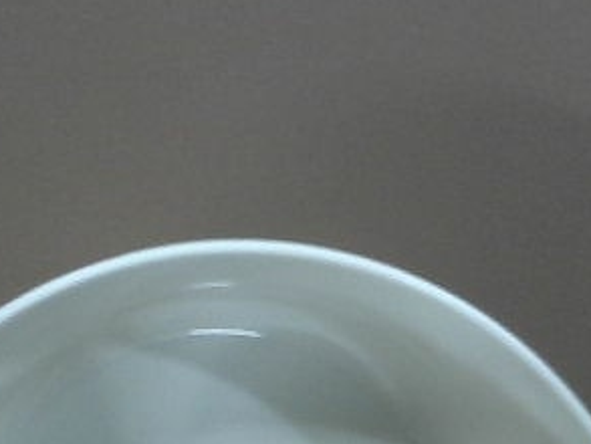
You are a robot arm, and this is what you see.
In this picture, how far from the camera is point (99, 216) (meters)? 0.167 meters from the camera.
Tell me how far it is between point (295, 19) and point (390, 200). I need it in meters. Somewhere around 0.038 meters.
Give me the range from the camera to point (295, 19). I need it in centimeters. About 17.3 centimeters.
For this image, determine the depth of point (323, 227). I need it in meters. 0.174 meters.
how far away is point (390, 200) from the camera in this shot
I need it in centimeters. It's roughly 17.6 centimeters from the lens.
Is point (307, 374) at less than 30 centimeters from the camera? Yes
